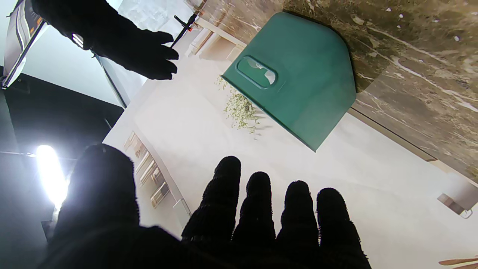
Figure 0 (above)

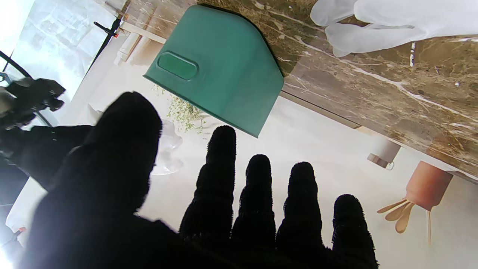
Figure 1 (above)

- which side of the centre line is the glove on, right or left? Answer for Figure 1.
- Right.
